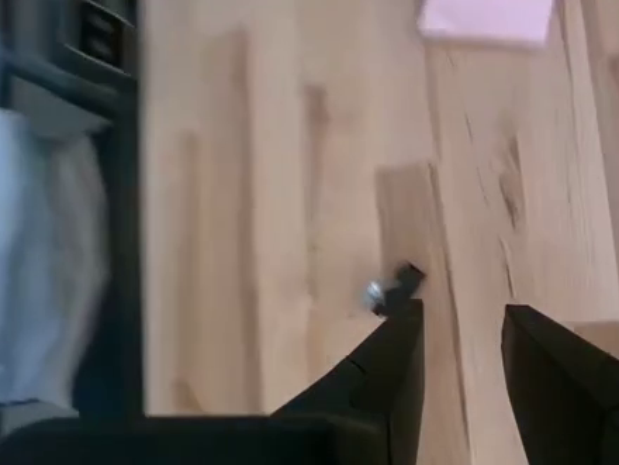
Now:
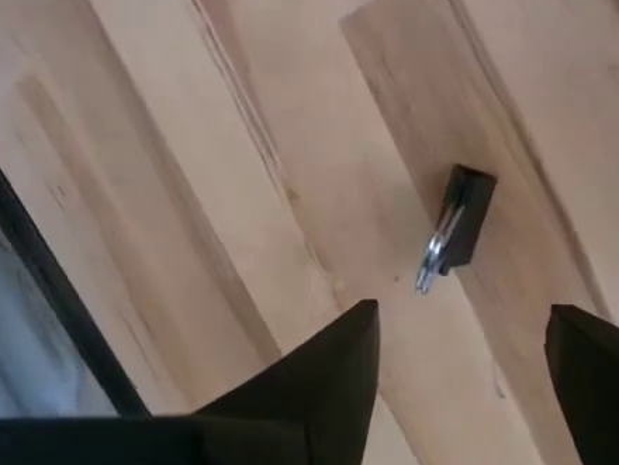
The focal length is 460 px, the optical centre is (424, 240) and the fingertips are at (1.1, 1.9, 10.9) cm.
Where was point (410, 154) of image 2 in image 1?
[385, 249]
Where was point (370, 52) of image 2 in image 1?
[384, 192]
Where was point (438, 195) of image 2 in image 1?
[392, 275]
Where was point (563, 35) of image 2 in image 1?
[481, 219]
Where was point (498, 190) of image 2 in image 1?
[424, 283]
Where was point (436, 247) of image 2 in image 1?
[374, 287]
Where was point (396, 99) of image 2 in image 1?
[389, 220]
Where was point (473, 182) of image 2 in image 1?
[412, 272]
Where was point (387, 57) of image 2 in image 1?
[392, 198]
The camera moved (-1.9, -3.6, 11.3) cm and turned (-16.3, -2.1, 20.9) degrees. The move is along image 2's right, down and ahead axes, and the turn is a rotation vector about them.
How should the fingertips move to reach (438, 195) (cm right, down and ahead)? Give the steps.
Match in image 1: (392, 275)
Lens distortion: small
Corrected for the turn = (392, 275) rotated by (16.3, 2.1, -20.9) degrees = (399, 152)
Parallax in y = 152 - 195 = -43 px
Pixels from centre = 152 - 240 = -88 px
Depth = (focal length · move down - pixels from centre · move ahead) / parallax = (460 · (-3.6) - (-88) · 11.3) / (-43) = (-1656 - (-994.4)) / (-43) = -661.6 / (-43) = 15.4 cm
Right of the camera = (x - centre x) · depth / focal length = (438 - 424) · 15.4 / 460 = 0.5 cm
Down from the camera = (y - centre y) · depth / focal length = (195 - 240) · 15.4 / 460 = -1.5 cm
Offset = (right, down, depth) - fingertips = (0.5, -1.5, 15.4) - (1.1, 1.9, 10.9) = (-0.6, -3.4, 4.5) cm
Would the fingertips close on that exact spot? no
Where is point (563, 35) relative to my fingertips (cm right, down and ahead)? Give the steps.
Match in image 1: (481, 219)
Lens distortion: small
Corrected for the turn = (481, 219) rotated by (16.3, 2.1, -20.9) degrees = (465, 61)
Parallax in x = 465 - 563 = -98 px
Pixels from centre = 465 - 424 = 41 px
Depth = (focal length · move right - pixels from centre · move ahead) / parallax = (460 · (-1.9) - 41 · 11.3) / (-98) = (-874 - 463.3) / (-98) = -1337.3 / (-98) = 13.6 cm
Right of the camera = (x - centre x) · depth / focal length = (563 - 424) · 13.6 / 460 = 4.1 cm
Down from the camera = (y - centre y) · depth / focal length = (35 - 240) · 13.6 / 460 = -6.1 cm
Offset = (right, down, depth) - fingertips = (4.1, -6.1, 13.6) - (1.1, 1.9, 10.9) = (3.0, -8.0, 2.7) cm
Would the fingertips close on that exact spot? no
